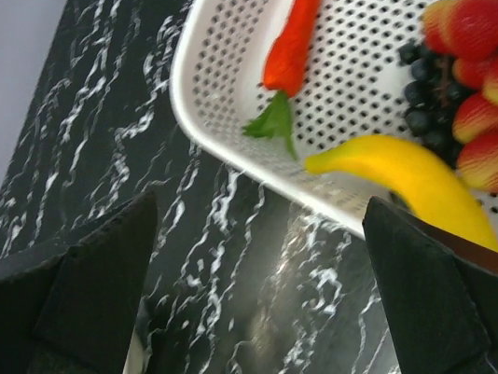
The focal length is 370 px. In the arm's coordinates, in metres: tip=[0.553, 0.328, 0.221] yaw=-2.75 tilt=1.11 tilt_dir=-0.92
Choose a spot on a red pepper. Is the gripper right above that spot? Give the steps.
Red pepper: at (295, 27)
Spot straight below the gripper: (334, 208)
Offset right in the picture ≈ -0.044 m
Offset up in the picture ≈ 0.171 m
Picture right, in the arm's axes = (cos(yaw), sin(yaw)) = (cos(-2.75), sin(-2.75)) = (-0.924, -0.382)
Picture up, in the arm's axes = (-sin(yaw), cos(yaw)) = (0.382, -0.924)
Move = offset right × picture right + offset up × picture up = -0.044 × (-0.924, -0.382) + 0.171 × (0.382, -0.924) = (0.106, -0.141) m
Target = tip + move = (0.553, 0.328) + (0.106, -0.141) = (0.659, 0.187) m
Length of the move = √(0.106² + (-0.141)²) = 0.176 m
Lined up (within 0.02 m)? 0.176 ≥ 0.02, so no
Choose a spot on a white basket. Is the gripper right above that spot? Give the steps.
White basket: at (192, 113)
Spot straight below the gripper: (334, 208)
Offset right in the picture ≈ -0.126 m
Offset up in the picture ≈ 0.086 m
Picture right, in the arm's axes = (cos(yaw), sin(yaw)) = (cos(-2.75), sin(-2.75)) = (-0.924, -0.382)
Picture up, in the arm's axes = (-sin(yaw), cos(yaw)) = (0.382, -0.924)
Move = offset right × picture right + offset up × picture up = -0.126 × (-0.924, -0.382) + 0.086 × (0.382, -0.924) = (0.149, -0.031) m
Target = tip + move = (0.553, 0.328) + (0.149, -0.031) = (0.702, 0.297) m
Length of the move = √(0.149² + (-0.031)²) = 0.152 m
Lined up (within 0.02 m)? 0.152 ≥ 0.02, so no
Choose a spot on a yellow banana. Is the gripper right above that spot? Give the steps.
Yellow banana: at (411, 179)
Spot straight below the gripper: (334, 208)
Offset right in the picture ≈ 0.050 m
Offset up in the picture ≈ 0.018 m
Picture right, in the arm's axes = (cos(yaw), sin(yaw)) = (cos(-2.75), sin(-2.75)) = (-0.924, -0.382)
Picture up, in the arm's axes = (-sin(yaw), cos(yaw)) = (0.382, -0.924)
Move = offset right × picture right + offset up × picture up = 0.050 × (-0.924, -0.382) + 0.018 × (0.382, -0.924) = (-0.039, -0.036) m
Target = tip + move = (0.553, 0.328) + (-0.039, -0.036) = (0.514, 0.292) m
Length of the move = √((-0.039)² + (-0.036)²) = 0.053 m
Lined up (within 0.02 m)? 0.053 ≥ 0.02, so no
